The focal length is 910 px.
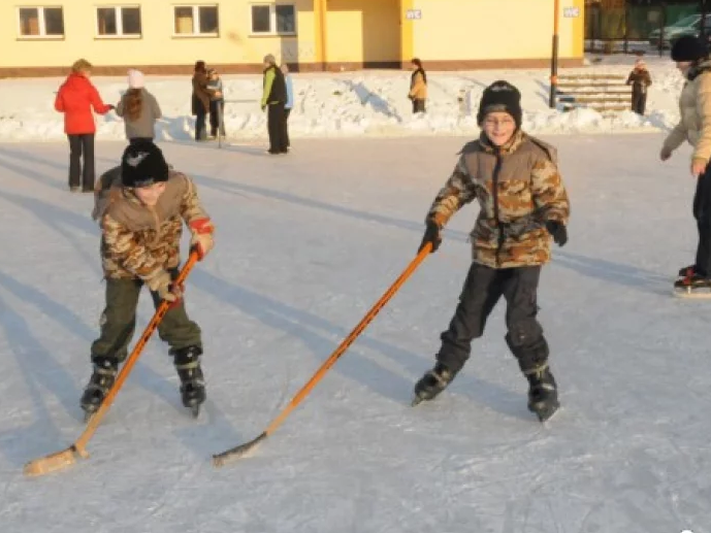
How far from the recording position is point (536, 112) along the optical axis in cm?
1847

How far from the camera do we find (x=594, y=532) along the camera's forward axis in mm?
3025

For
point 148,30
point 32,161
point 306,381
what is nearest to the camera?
point 306,381

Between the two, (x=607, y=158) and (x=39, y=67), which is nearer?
(x=607, y=158)

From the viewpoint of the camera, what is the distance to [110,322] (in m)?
3.99

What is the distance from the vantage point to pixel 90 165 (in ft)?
34.2

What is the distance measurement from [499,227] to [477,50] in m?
23.3

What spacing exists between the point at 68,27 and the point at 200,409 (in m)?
25.4

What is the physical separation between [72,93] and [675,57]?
22.3 feet

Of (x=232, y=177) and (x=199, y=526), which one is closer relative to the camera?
(x=199, y=526)

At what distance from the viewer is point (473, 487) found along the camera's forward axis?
3341 millimetres

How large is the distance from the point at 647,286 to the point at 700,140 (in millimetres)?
1198

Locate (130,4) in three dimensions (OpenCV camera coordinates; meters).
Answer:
(-6.62, -7.71, 26.85)

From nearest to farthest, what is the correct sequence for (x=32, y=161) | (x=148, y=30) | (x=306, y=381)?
(x=306, y=381) < (x=32, y=161) < (x=148, y=30)

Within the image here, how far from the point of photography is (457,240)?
7.81m

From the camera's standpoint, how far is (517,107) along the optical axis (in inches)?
144

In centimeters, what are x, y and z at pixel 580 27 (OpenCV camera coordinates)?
(642, -683, 2594)

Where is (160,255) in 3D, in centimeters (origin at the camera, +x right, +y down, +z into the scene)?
(-83, -5, 389)

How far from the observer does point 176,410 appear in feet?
13.6

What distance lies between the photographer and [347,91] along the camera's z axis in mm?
20881

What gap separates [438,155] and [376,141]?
7.53 feet

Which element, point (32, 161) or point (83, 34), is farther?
point (83, 34)

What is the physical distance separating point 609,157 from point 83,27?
62.3 ft
